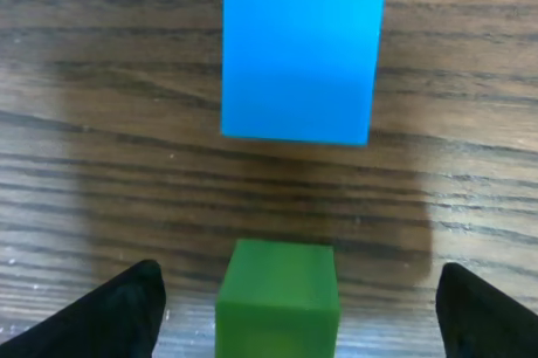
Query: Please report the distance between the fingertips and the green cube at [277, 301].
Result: Around 0.02 m, I'd say.
